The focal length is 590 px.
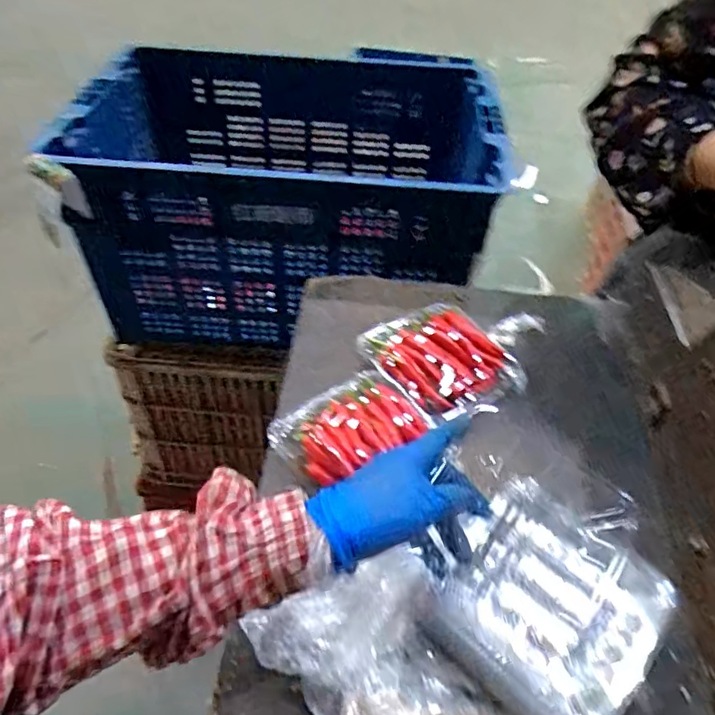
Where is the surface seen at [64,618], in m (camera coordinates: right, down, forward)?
(-0.145, 0.129, 0.290)

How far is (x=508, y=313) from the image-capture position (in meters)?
0.710

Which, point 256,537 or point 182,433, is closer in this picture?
point 256,537

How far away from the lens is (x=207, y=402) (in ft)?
3.183

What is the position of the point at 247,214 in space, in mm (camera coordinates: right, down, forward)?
(-140, -182, 746)

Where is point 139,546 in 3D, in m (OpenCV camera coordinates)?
(-0.116, 0.100, 0.312)

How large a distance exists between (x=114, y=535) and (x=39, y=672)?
0.070 meters

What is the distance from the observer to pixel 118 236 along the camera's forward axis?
0.791 m

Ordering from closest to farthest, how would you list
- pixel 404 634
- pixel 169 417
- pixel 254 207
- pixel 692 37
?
pixel 404 634, pixel 692 37, pixel 254 207, pixel 169 417

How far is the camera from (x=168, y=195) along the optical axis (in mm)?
734

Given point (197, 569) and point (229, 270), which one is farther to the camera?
point (229, 270)

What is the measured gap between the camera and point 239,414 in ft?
3.230

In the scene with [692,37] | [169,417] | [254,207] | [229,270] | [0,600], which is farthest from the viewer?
[169,417]

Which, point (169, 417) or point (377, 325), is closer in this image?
point (377, 325)

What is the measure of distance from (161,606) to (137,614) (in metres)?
0.013

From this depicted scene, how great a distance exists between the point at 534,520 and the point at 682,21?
0.505 metres

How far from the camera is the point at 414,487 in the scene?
1.151ft

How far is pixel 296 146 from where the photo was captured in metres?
1.166

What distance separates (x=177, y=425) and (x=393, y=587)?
2.249ft

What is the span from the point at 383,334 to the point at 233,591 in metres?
0.367

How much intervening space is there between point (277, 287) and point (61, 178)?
0.306 metres

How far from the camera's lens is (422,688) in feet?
1.275

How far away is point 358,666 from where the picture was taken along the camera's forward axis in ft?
1.310
